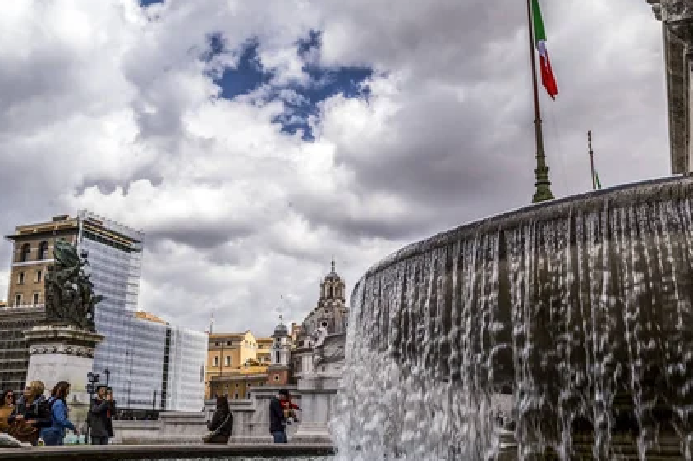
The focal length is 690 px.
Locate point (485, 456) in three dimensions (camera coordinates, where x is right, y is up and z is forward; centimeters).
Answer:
(131, -214, 650)

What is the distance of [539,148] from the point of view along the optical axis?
12782 millimetres

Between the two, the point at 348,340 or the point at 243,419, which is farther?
the point at 243,419

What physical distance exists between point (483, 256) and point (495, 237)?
19 centimetres

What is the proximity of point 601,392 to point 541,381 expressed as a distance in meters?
0.56

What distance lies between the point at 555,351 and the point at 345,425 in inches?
186

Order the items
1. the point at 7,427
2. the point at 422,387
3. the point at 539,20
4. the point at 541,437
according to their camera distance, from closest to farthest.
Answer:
the point at 541,437 → the point at 422,387 → the point at 7,427 → the point at 539,20

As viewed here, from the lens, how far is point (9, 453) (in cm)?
788

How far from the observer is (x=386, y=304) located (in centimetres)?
692

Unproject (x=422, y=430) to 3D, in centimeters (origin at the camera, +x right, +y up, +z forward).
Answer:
(85, -223, 765)

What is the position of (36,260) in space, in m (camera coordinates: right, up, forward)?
(-35.26, -3.38, 77.48)

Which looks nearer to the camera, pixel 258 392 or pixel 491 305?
pixel 491 305

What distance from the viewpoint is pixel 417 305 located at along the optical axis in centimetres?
638

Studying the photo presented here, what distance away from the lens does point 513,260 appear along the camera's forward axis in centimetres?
548

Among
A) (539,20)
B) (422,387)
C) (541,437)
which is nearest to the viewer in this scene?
(541,437)

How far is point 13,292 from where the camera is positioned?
77.4m

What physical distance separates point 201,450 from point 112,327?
225 ft

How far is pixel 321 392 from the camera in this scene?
1487cm

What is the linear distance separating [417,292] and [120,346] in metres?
75.4

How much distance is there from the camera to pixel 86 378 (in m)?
20.0

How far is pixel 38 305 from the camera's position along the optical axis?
69239mm

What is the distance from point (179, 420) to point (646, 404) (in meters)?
13.0
